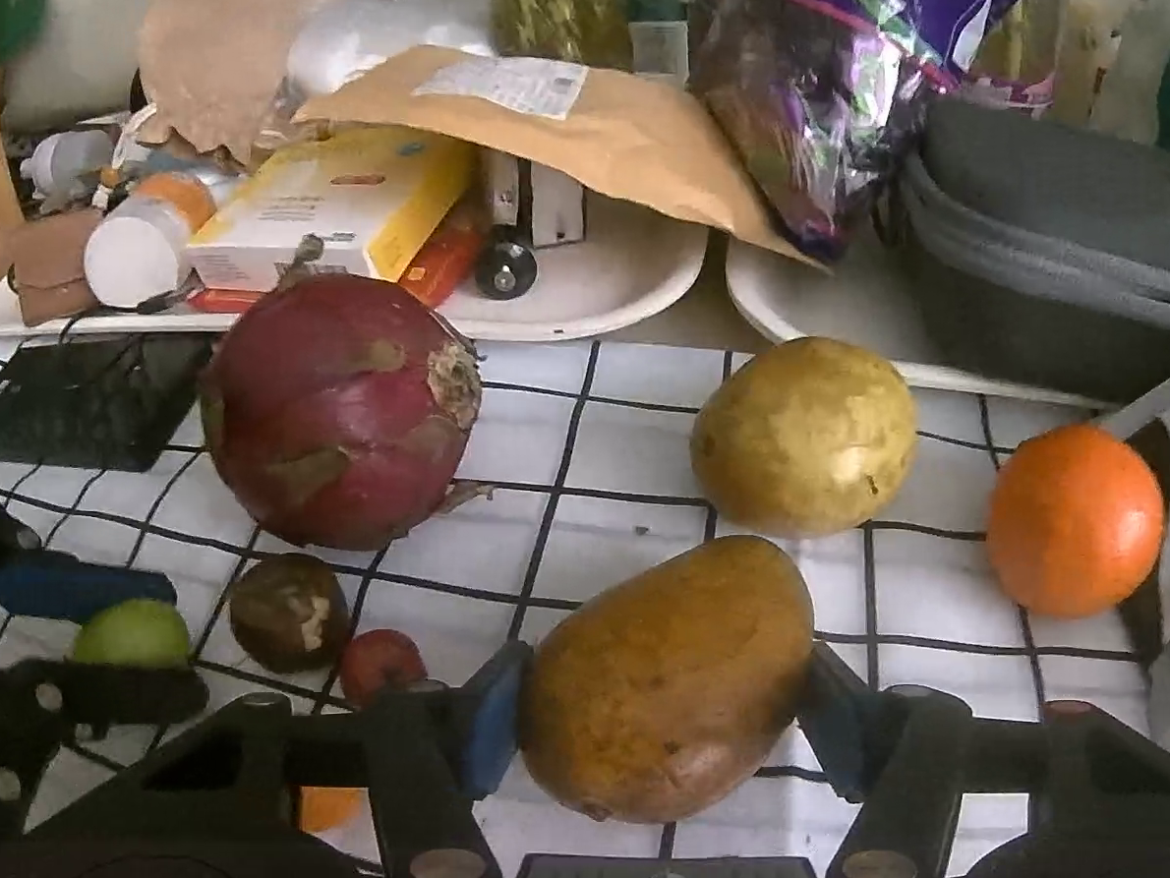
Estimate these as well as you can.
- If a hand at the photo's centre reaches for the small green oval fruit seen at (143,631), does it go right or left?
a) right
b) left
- b
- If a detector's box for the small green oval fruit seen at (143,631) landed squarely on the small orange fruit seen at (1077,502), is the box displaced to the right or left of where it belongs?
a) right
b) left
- a
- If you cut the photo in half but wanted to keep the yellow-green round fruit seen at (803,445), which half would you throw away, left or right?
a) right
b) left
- b
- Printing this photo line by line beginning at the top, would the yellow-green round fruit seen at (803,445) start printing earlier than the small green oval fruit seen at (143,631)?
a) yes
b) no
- a
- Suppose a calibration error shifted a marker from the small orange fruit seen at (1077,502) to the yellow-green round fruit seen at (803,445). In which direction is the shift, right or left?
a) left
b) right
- a
